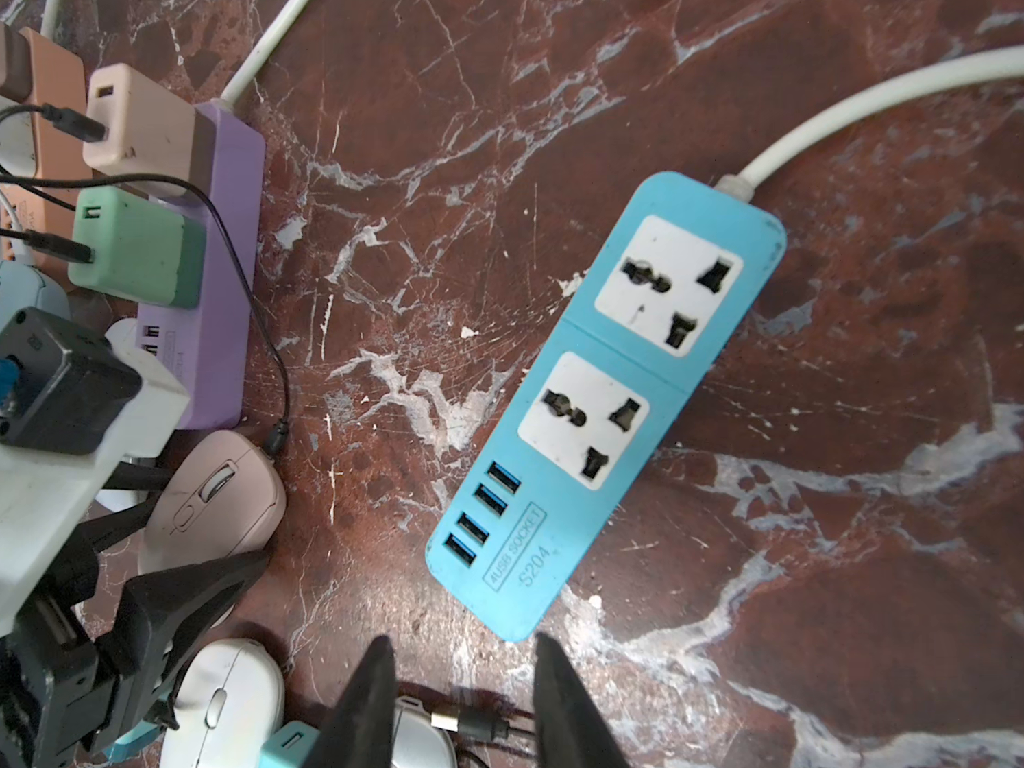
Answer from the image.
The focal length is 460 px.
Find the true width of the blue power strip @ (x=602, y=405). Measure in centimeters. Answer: 4.8 cm
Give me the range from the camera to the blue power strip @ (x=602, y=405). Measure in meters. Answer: 0.159 m
